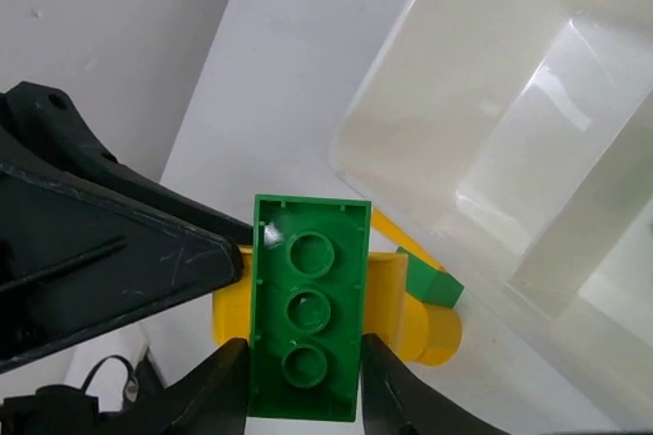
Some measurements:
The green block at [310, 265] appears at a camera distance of 5.6 in.
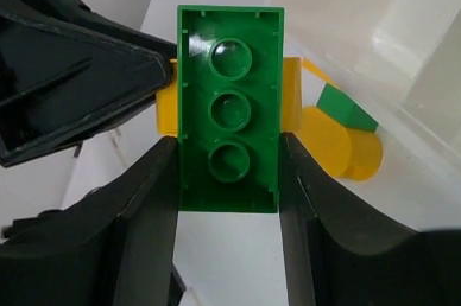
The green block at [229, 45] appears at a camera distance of 5.6 in.
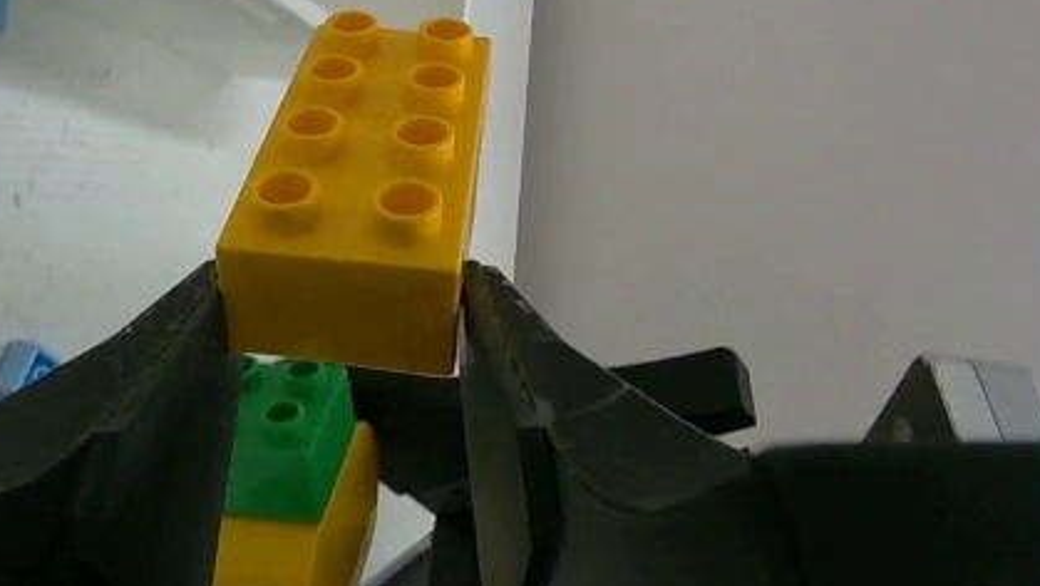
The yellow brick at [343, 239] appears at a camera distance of 4.9 in.
